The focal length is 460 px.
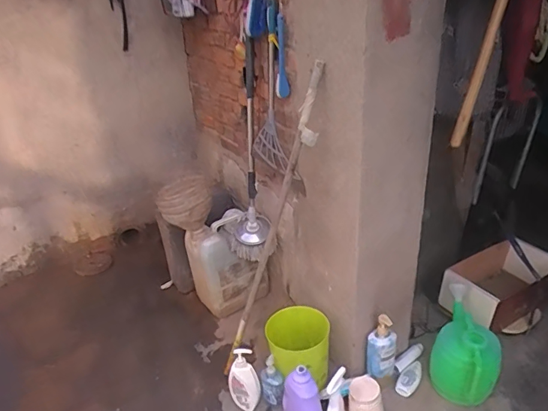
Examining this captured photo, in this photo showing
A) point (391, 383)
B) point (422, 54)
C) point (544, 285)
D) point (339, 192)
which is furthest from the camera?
point (544, 285)

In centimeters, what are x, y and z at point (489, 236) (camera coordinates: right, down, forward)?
(90.8, 13.0, 193.3)

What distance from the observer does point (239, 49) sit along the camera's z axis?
1799mm

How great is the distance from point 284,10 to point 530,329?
1562 millimetres

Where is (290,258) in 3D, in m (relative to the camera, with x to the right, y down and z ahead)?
(0.069, 0.216, 1.874)

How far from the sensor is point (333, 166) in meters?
1.385

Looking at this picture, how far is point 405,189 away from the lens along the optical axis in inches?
53.97

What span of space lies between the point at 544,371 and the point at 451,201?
2.306 feet

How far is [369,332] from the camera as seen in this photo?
5.065ft

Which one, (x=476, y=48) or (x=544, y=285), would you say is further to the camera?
(x=544, y=285)

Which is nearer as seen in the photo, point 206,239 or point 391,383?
point 391,383

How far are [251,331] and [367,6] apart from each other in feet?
4.499

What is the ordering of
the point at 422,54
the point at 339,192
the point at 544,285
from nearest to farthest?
the point at 422,54 → the point at 339,192 → the point at 544,285

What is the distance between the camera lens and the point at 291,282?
1.875 m

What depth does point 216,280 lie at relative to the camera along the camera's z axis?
1966 mm

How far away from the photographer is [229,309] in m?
2.012

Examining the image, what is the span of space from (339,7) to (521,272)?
4.767 feet

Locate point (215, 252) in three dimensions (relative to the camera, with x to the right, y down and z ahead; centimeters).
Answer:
(-24.8, 19.8, 193.9)

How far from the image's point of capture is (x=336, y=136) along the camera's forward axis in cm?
133.0

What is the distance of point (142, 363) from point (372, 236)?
44.64 inches

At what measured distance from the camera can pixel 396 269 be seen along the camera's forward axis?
4.928 ft

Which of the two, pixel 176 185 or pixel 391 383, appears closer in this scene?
pixel 391 383

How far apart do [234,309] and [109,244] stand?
1.020 meters
